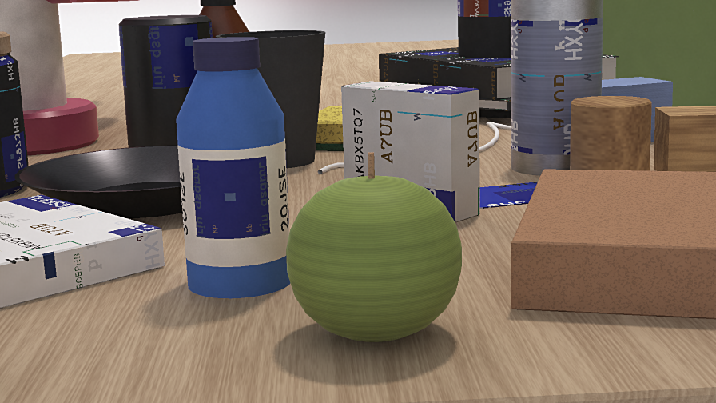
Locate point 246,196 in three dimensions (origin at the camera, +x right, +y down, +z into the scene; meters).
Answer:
(-0.050, -0.002, 0.478)

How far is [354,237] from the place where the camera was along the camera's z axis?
394 mm

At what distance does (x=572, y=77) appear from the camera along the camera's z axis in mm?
718

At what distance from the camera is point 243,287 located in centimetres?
48.6

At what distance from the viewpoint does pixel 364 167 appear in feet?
2.128

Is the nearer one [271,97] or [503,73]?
[271,97]

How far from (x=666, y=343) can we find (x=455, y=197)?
213 mm

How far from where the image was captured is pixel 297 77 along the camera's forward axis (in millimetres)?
775

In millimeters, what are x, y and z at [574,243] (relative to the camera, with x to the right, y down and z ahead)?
(91, 18, 446)

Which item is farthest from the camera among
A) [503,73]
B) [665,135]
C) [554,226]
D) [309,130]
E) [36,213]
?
[503,73]

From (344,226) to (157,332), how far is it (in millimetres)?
103

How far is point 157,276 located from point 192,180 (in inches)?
2.72

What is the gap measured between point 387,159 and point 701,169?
220 mm

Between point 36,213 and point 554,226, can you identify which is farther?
point 36,213

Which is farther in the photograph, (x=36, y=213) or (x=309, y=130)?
(x=309, y=130)

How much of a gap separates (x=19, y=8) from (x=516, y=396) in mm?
654

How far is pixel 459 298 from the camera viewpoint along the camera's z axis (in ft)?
1.562

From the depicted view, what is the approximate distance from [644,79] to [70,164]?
0.458 metres

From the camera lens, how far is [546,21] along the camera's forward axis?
2.335 ft

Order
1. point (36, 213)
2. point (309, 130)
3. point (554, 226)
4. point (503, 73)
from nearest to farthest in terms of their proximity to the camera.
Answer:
point (554, 226) → point (36, 213) → point (309, 130) → point (503, 73)

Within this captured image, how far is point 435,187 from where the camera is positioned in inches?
24.12

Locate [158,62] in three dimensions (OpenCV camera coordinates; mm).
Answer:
(-155, -108, 829)

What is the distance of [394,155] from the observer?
63.0 cm
